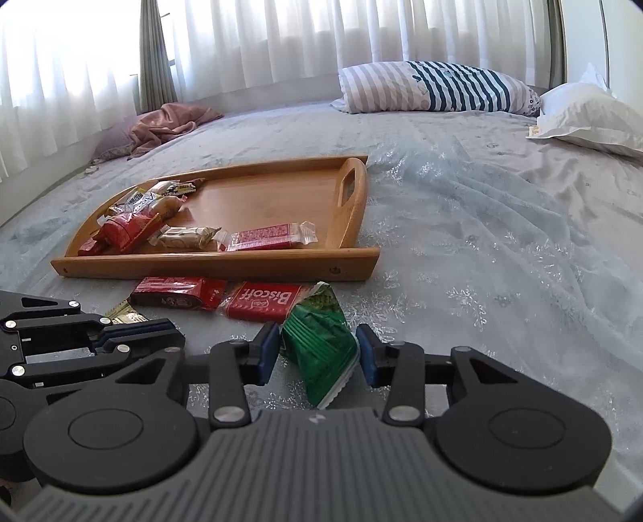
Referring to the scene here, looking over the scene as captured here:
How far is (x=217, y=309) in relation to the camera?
20.9cm

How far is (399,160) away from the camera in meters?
0.375

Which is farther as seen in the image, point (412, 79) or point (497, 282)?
point (412, 79)

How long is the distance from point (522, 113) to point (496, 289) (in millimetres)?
1222

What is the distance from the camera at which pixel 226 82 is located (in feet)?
4.790

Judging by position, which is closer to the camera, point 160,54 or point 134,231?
point 134,231

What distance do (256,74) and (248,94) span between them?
13.1cm

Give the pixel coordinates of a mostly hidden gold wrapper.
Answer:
(124, 315)

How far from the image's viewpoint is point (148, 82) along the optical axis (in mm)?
1266

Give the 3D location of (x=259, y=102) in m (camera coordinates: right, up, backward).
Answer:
(-0.331, 0.872, -1.523)

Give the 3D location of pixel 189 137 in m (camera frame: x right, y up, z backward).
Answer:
(-0.496, 0.459, -1.019)

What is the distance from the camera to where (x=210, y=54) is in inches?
53.63

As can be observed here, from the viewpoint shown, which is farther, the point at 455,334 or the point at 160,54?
the point at 160,54

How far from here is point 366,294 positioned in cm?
20.5

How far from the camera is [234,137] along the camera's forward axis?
31.83 inches

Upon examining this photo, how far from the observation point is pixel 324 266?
0.213 meters

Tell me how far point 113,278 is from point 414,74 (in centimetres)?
122.0

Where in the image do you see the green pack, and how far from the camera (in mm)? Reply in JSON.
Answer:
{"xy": [321, 353], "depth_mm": 123}

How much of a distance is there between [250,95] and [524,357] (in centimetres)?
175.0
